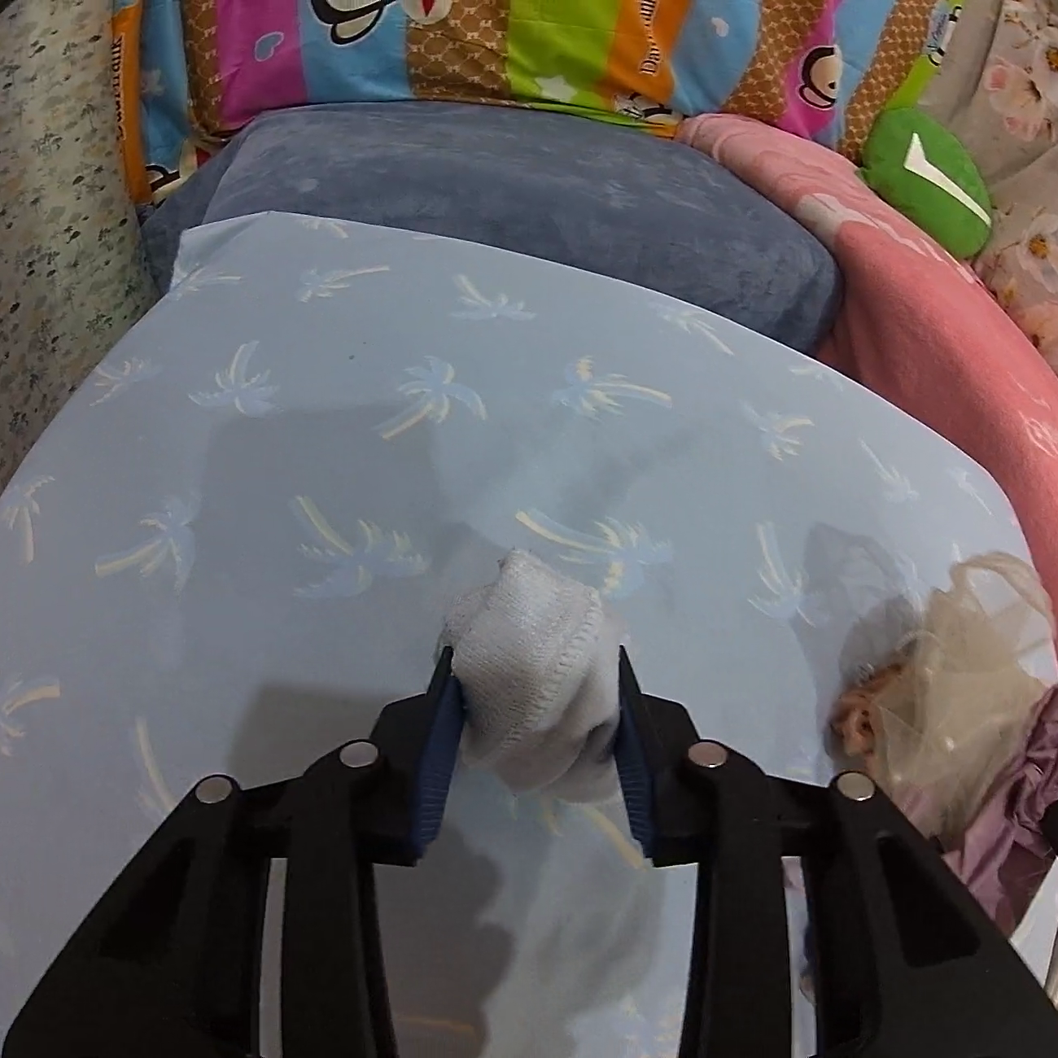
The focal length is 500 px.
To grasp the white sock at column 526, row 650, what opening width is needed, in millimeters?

34 millimeters

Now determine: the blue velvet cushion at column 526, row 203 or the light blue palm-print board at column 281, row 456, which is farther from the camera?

the blue velvet cushion

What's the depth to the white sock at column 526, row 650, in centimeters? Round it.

10 centimeters

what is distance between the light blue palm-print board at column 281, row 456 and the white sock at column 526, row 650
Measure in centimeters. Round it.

13 centimeters

